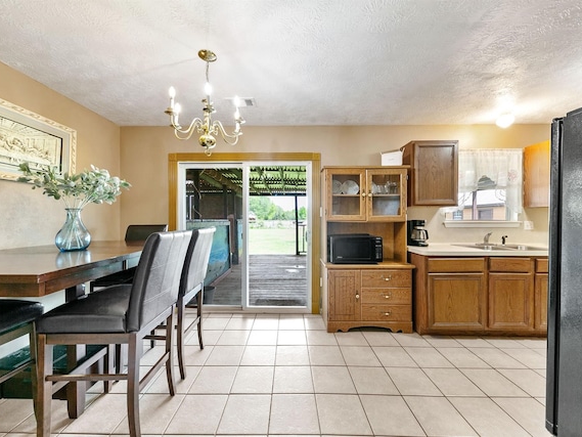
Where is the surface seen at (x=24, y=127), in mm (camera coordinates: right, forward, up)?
(-2082, 2220, 709)

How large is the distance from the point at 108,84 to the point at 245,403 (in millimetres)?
2684

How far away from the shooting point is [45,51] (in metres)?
1.95

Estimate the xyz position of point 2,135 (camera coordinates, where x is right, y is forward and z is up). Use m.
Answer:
(-2.08, 2.05, 0.60)

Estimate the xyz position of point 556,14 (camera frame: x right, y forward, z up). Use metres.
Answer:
(1.46, 1.63, 1.12)

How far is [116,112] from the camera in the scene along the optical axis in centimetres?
305

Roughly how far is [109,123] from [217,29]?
2323 mm

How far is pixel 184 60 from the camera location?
2.06 meters

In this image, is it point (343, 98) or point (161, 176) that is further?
point (161, 176)

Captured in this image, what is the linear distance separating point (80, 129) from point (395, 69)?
9.83 feet

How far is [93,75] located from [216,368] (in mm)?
2494

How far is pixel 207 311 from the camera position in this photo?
3583 mm

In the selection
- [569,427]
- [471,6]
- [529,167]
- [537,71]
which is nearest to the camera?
[569,427]

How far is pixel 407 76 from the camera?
7.62ft

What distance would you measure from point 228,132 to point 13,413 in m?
3.00

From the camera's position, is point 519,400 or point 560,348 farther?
point 519,400

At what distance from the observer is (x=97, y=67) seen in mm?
2143

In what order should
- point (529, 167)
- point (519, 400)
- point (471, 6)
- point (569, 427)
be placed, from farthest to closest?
1. point (529, 167)
2. point (519, 400)
3. point (471, 6)
4. point (569, 427)

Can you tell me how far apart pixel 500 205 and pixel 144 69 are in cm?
390

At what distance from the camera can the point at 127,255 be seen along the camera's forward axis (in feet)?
5.73

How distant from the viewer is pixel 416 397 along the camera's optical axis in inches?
74.4

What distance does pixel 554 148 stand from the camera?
0.96 meters
